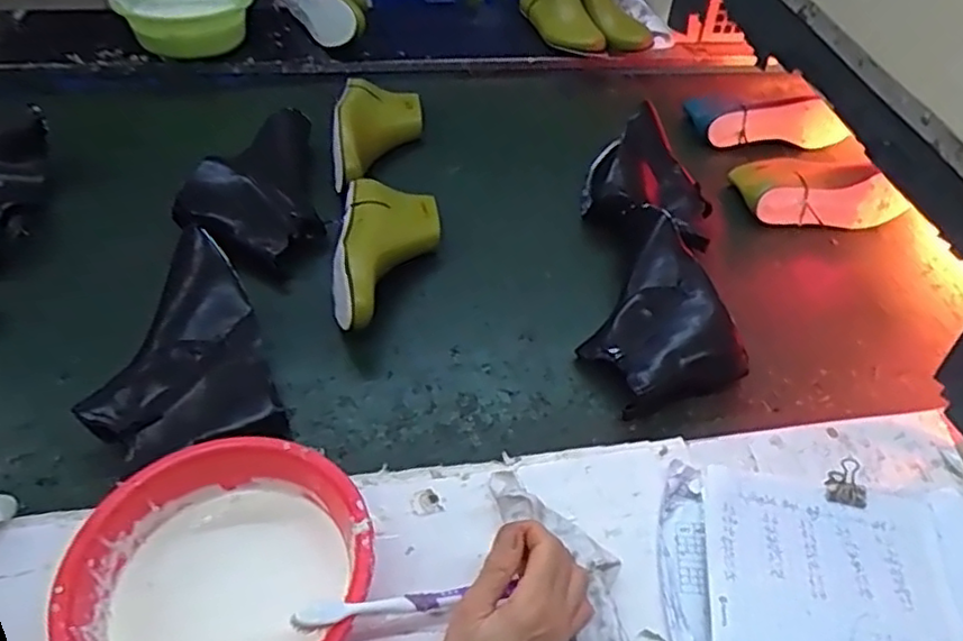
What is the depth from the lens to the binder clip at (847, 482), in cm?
62.4
